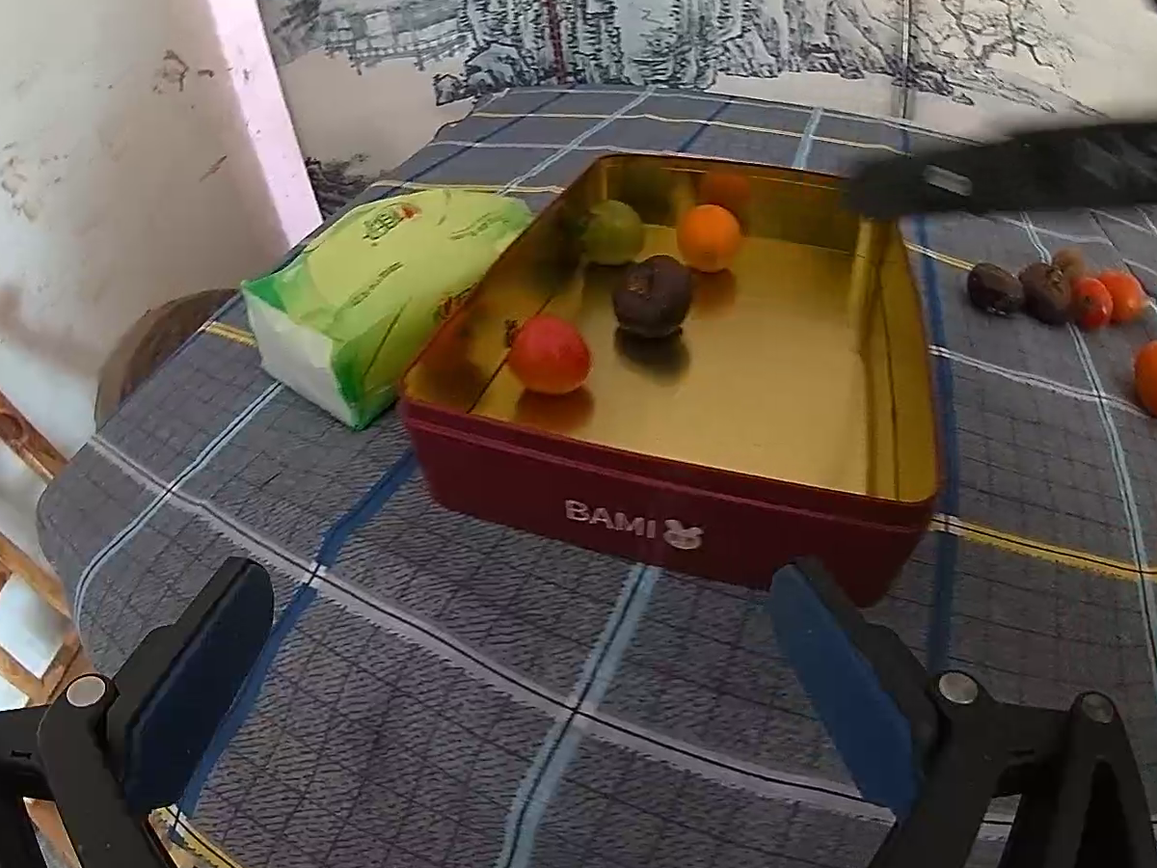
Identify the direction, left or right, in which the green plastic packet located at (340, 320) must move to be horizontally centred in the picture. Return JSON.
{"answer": "right"}
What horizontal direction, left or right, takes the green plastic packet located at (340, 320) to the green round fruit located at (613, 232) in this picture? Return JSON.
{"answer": "right"}
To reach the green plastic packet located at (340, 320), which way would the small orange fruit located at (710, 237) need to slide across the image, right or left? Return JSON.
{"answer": "left"}
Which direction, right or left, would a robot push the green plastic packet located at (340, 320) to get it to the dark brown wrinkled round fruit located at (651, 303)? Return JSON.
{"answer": "right"}
